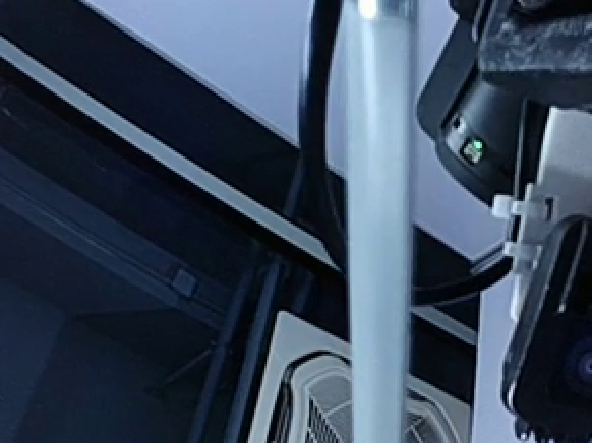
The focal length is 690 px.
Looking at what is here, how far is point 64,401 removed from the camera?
2089 millimetres

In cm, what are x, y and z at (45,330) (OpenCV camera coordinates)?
(-80.5, 36.0, 213.2)

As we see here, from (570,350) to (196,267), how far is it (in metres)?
2.181

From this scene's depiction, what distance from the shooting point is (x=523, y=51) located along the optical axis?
0.109 m

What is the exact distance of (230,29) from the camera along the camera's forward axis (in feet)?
3.051

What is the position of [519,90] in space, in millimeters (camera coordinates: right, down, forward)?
(39, -23, 116)

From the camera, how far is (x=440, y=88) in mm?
256

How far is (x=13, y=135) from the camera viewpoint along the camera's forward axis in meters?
2.116

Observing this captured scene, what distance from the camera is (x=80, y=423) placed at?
82.27 inches

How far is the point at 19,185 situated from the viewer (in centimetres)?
217.4

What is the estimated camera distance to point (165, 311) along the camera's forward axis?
2281 millimetres

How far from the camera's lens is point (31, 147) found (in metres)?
2.139

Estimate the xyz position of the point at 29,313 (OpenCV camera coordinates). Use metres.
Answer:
(-0.857, 0.309, 2.121)
